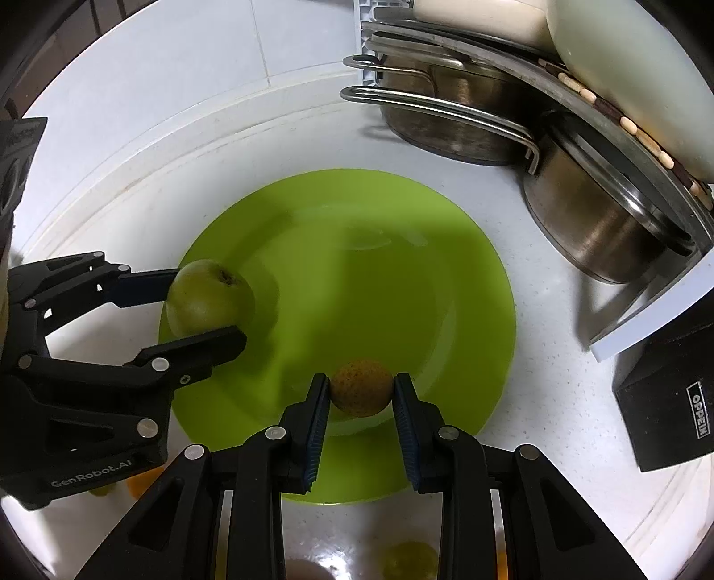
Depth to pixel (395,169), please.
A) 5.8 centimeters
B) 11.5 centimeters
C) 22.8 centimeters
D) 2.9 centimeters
C
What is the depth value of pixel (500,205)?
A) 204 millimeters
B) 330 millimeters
A
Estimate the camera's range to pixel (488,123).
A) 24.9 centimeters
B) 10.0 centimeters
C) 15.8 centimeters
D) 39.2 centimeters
C
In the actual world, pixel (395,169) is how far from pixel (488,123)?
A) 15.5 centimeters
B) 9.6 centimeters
B
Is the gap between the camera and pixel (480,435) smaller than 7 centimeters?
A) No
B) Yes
A
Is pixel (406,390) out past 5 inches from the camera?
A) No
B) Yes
A
